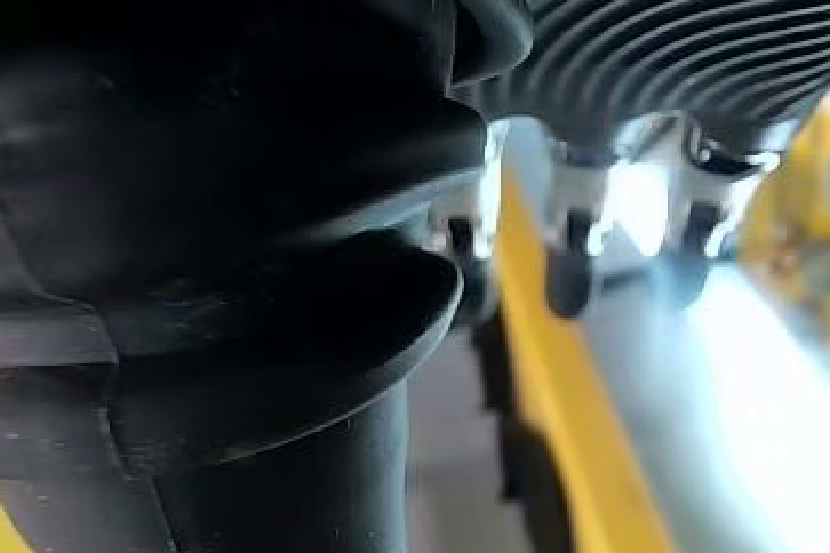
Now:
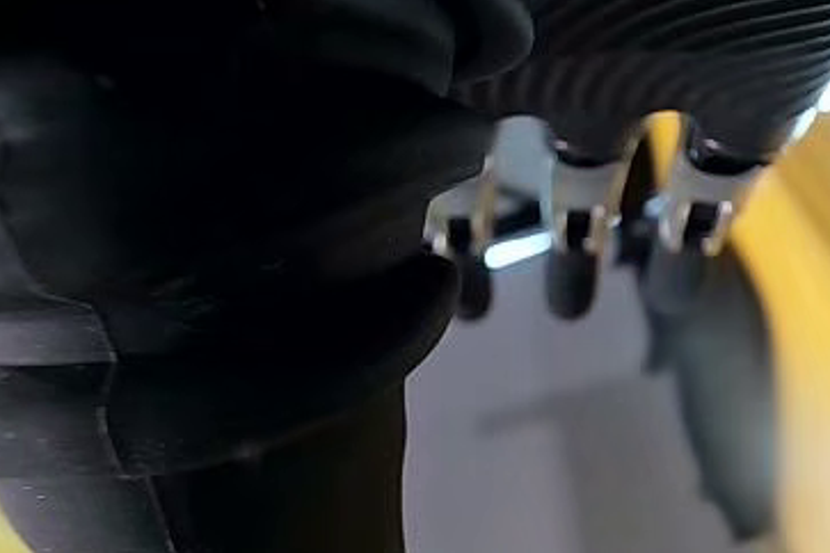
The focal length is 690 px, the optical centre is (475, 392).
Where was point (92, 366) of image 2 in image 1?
on the gripper
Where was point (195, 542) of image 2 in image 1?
on the gripper
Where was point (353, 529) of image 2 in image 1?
on the gripper
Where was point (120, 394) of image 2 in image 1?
on the gripper
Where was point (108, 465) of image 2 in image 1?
on the gripper
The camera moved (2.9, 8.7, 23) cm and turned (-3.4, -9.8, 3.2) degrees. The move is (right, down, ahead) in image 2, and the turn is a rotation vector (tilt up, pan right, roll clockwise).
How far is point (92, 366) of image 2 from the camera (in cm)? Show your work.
In image 1: it moves with the camera, so can't triangulate
Depth by eye ≈ 6.0 cm
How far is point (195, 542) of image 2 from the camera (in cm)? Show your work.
In image 1: it moves with the camera, so can't triangulate
Depth by eye ≈ 7.0 cm
